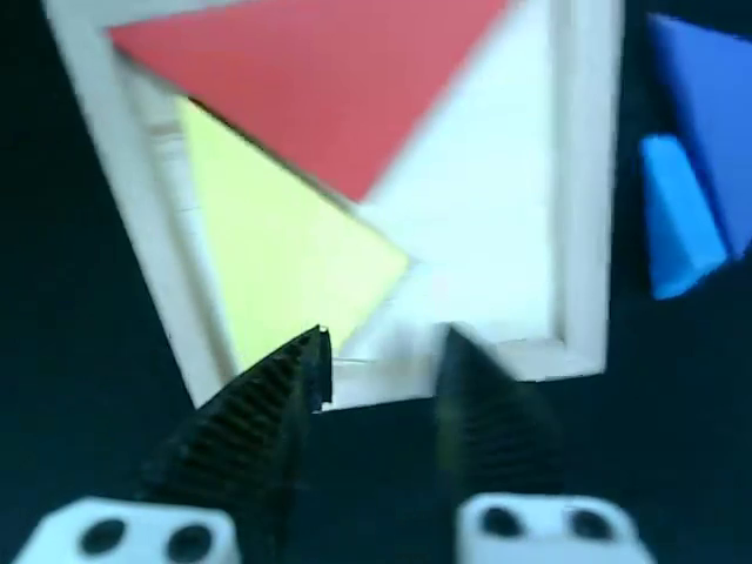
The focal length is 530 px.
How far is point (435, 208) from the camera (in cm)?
14.8
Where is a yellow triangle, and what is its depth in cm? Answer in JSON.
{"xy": [299, 264], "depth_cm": 15.3}
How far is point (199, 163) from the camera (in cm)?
13.8
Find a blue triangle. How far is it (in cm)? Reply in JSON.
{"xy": [685, 243], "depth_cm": 14.0}
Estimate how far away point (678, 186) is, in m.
0.141
